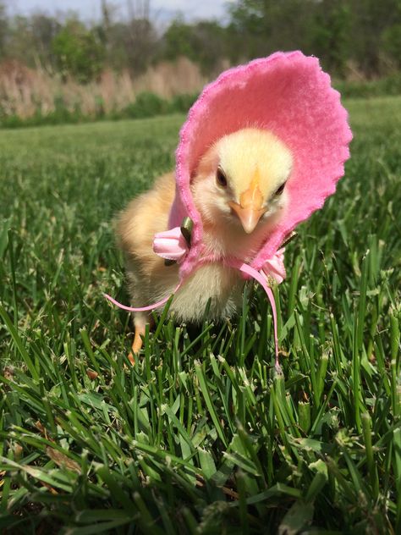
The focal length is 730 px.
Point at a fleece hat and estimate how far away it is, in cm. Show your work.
Position in the image: (277, 113)
Edges: (181, 277), (320, 67)
Apparent size = √((320 - 181)² + (277 - 67)²) = 252 px
True size ≈ 9.1 cm
Depth = focal length × true size / apparent size = 730 × 9.1 / 252 = 26.4 cm
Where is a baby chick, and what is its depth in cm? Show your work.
Position in the image: (226, 223)
Edges: (129, 356), (277, 138)
Apparent size = √((277 - 129)² + (356 - 138)²) = 263 px
True size ≈ 9.5 cm
Depth = focal length × true size / apparent size = 730 × 9.5 / 263 = 26.4 cm
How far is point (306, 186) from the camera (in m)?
0.272
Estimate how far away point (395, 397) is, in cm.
23.0
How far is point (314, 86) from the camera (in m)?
0.258
